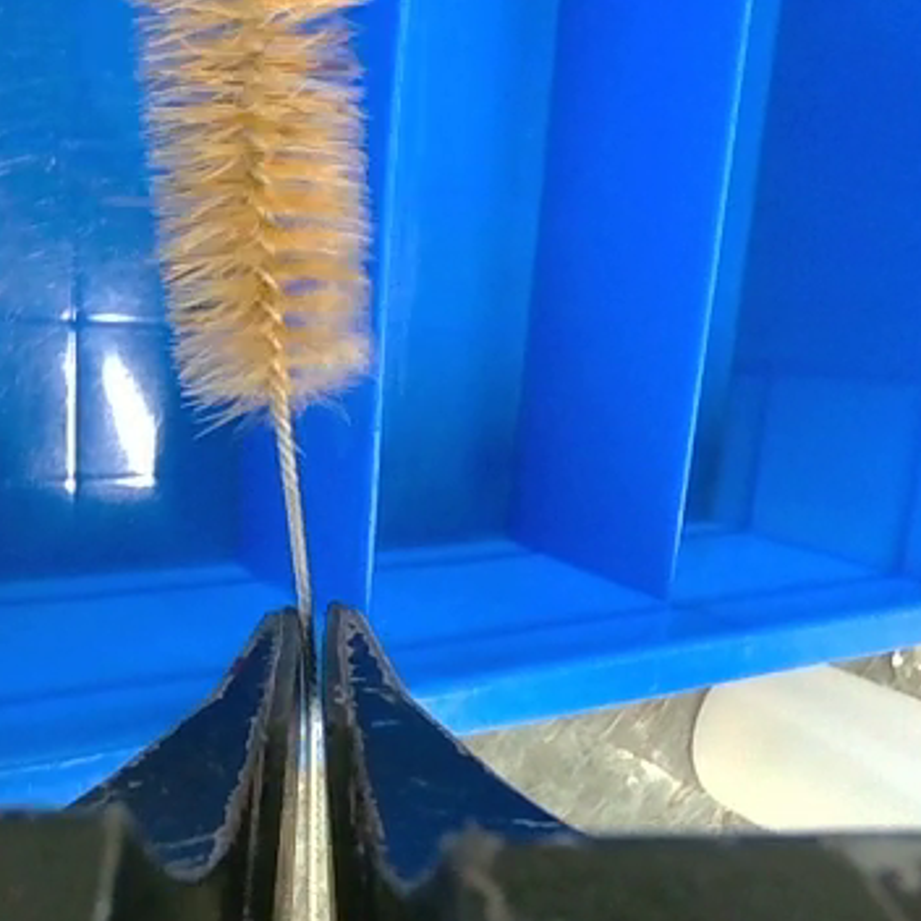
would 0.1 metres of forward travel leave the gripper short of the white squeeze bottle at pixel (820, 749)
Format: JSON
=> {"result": false}
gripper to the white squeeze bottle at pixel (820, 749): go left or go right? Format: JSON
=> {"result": "right"}
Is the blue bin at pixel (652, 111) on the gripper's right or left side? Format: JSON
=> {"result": "right"}
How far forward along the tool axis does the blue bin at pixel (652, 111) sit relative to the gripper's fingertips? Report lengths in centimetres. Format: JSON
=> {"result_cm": 13.1}
